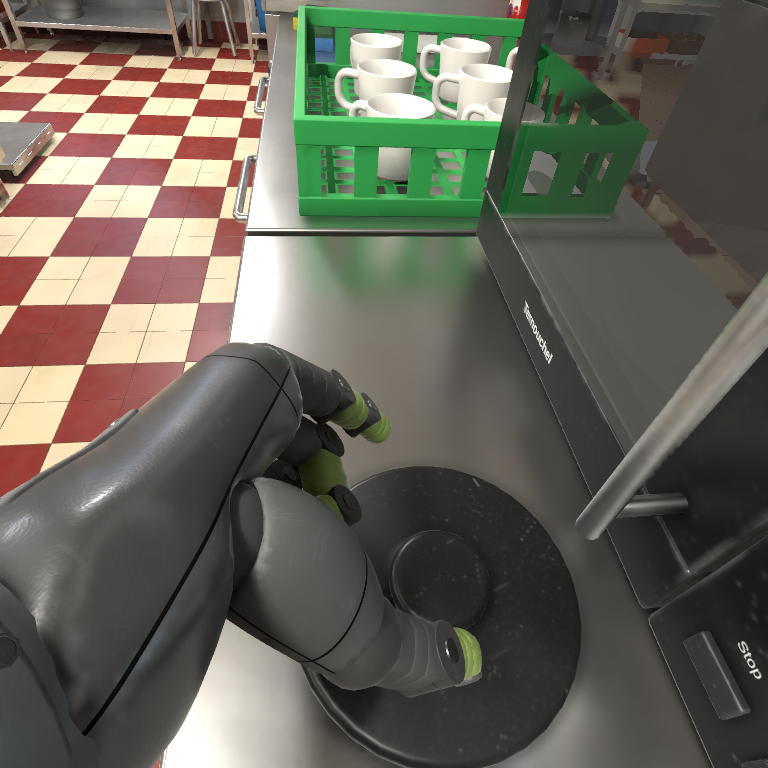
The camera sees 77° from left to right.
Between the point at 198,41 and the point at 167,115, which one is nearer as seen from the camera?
the point at 167,115

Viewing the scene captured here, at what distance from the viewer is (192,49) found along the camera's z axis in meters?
3.81

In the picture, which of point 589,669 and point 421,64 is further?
point 421,64

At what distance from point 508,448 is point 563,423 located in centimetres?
4.1

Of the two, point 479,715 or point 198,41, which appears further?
point 198,41

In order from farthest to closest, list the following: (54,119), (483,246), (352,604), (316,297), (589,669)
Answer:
(54,119), (483,246), (316,297), (589,669), (352,604)

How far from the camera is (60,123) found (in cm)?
280.9

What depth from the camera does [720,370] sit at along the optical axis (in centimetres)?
14.6

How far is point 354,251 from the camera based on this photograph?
492 millimetres

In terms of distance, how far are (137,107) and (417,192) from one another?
132.06 inches

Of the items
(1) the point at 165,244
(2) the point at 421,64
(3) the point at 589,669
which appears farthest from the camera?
(1) the point at 165,244

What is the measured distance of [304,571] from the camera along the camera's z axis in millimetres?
95

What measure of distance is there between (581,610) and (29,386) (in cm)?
171.5

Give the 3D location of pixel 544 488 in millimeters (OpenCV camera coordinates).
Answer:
(105, 69, 318)

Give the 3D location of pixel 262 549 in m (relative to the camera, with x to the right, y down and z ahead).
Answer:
(-0.023, 0.031, 0.092)

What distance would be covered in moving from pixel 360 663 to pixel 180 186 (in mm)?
2711

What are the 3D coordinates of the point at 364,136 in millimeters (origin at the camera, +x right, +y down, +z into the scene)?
(-19, -244, 476)

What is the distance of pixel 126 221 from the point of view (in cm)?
215.3

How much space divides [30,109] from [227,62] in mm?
1528

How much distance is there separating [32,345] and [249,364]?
186.8 cm

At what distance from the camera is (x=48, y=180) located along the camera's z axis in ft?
7.72

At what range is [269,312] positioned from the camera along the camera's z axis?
1.374 feet

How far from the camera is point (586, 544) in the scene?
293 mm
